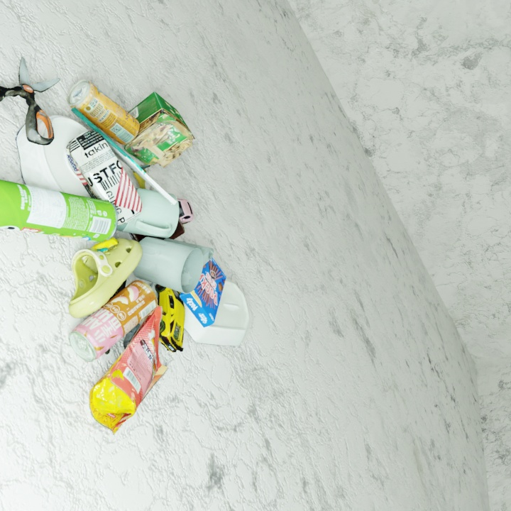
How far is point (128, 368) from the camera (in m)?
0.998
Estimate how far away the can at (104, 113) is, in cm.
122.8
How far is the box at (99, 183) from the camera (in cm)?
107.9
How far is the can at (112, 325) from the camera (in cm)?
100.3
